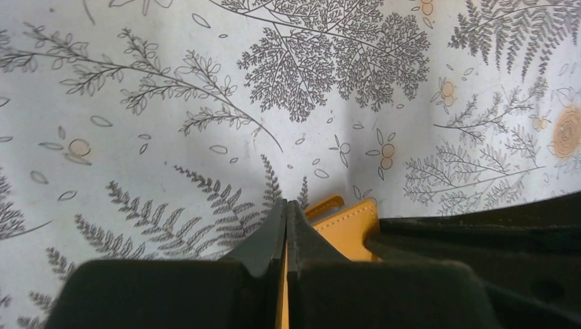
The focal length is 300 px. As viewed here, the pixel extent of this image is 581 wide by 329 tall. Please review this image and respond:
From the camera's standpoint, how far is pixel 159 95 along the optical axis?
0.432 ft

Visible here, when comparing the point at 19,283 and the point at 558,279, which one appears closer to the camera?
the point at 558,279

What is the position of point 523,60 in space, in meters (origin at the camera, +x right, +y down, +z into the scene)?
(0.173, -0.080, 0.218)

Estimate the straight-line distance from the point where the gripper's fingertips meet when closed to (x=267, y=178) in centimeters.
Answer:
1.9

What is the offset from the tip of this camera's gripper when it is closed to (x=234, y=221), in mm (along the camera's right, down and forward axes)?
(-28, 10, 6)

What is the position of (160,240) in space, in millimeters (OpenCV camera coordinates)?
(-64, 35, 143)

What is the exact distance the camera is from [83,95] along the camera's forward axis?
0.121 m

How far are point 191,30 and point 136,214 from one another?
3.46 inches

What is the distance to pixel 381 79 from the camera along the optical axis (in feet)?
0.571

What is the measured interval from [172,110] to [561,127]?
1.013ft

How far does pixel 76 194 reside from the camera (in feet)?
0.413

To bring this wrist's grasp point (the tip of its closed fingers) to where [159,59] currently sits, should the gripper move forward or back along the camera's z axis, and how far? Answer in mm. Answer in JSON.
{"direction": "back", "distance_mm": 20}

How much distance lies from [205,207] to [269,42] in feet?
0.289

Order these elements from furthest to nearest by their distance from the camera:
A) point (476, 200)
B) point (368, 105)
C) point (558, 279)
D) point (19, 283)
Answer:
point (476, 200)
point (368, 105)
point (19, 283)
point (558, 279)

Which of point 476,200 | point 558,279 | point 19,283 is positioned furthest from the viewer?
point 476,200

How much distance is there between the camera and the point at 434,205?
0.209m

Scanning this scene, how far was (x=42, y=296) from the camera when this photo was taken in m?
0.128

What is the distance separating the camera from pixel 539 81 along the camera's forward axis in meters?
0.229

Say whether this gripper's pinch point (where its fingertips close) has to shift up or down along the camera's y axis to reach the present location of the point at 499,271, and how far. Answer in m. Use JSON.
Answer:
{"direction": "down", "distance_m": 0.021}

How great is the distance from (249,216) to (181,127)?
0.057m

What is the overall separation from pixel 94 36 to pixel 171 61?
0.030 meters

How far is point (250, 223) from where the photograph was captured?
0.159m

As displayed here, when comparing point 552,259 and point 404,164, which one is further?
point 404,164

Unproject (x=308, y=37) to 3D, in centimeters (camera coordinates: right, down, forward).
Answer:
(0.9, -6.8, 15.3)

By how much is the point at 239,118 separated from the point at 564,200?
0.467 feet

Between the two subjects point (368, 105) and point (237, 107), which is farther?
point (368, 105)

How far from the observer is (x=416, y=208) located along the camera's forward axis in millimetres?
203
